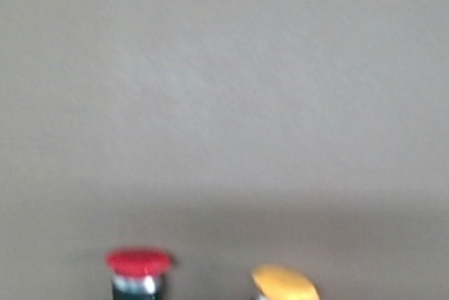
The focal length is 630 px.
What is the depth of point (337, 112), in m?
0.37
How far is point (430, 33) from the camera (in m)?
0.36
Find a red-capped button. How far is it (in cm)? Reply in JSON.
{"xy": [136, 261], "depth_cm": 37.2}
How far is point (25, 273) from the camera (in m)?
0.40
